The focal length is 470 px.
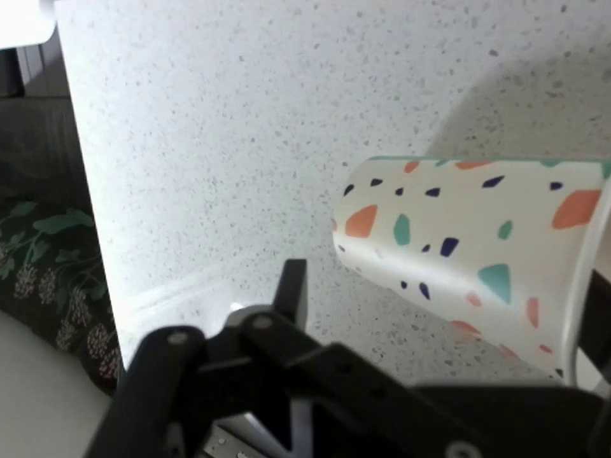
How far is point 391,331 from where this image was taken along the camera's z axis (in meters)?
0.28

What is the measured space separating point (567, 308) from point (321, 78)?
19.3 cm

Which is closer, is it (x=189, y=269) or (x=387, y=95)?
(x=387, y=95)

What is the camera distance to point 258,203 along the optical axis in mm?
330

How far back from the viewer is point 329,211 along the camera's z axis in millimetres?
290

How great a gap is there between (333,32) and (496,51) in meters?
0.09

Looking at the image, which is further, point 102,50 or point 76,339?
point 76,339

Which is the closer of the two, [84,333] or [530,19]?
[530,19]

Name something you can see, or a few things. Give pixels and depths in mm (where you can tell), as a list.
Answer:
- speckled bench (201, 128): 348 mm
- cup (463, 235)

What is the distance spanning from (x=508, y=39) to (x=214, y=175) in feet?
0.73

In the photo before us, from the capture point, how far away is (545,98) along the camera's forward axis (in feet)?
0.64

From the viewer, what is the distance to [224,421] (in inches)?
16.95

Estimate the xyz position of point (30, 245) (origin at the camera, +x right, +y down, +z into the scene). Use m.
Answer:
(-0.690, 0.041, 1.241)

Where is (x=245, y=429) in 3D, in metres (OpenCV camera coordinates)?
(-0.052, 0.175, 0.413)

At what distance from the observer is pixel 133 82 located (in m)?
0.39

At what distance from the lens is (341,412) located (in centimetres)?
8.2

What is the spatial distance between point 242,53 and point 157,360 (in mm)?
244

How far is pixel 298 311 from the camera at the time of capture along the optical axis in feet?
0.43
